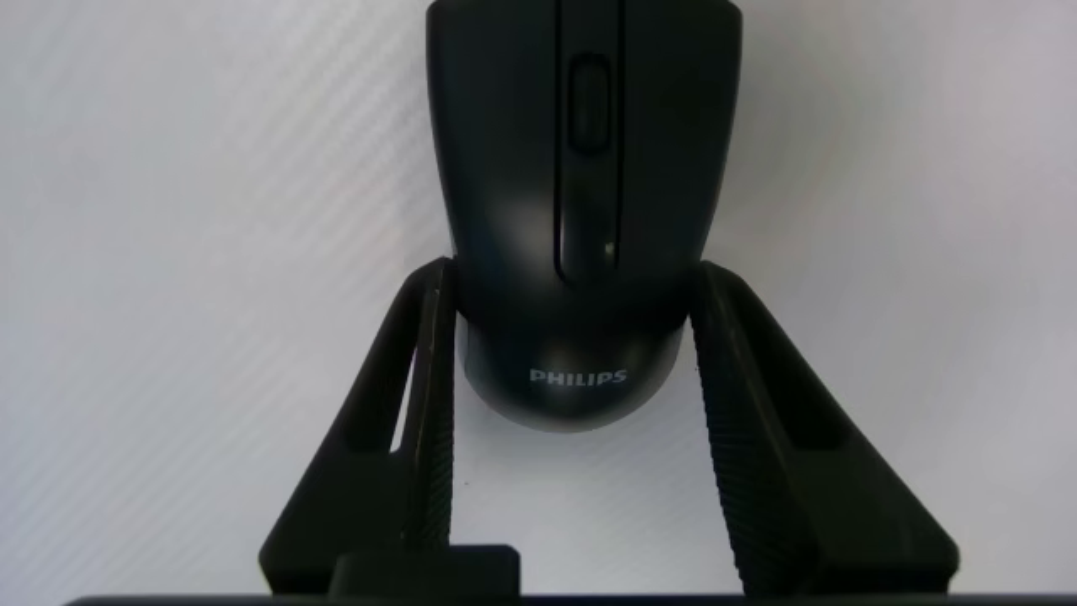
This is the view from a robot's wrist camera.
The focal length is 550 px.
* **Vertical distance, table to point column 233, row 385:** 0.0 inches
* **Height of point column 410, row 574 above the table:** 3.4 inches
